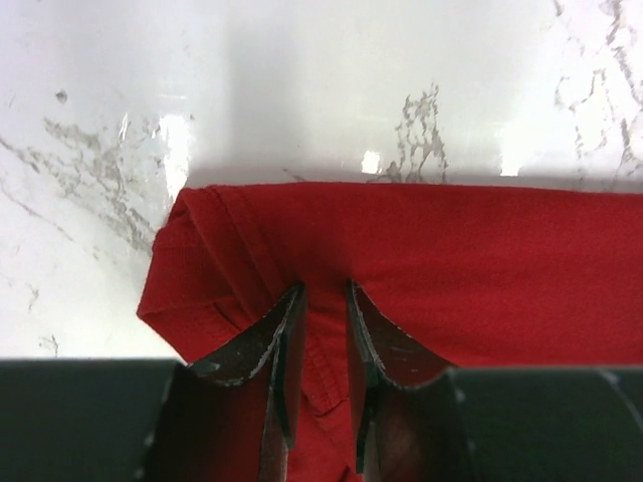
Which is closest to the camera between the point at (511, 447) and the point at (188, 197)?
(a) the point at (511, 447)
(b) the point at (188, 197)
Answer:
(a) the point at (511, 447)
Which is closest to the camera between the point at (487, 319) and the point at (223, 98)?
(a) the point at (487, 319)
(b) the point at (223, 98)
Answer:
(b) the point at (223, 98)
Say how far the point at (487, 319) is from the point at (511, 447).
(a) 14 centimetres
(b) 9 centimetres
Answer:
(a) 14 centimetres
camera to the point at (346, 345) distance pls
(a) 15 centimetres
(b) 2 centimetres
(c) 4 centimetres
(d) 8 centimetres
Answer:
(a) 15 centimetres
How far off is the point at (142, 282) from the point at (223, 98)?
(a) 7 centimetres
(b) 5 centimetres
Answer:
(a) 7 centimetres
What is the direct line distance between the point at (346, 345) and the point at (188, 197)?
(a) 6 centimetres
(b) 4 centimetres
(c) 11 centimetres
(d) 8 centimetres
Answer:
(d) 8 centimetres
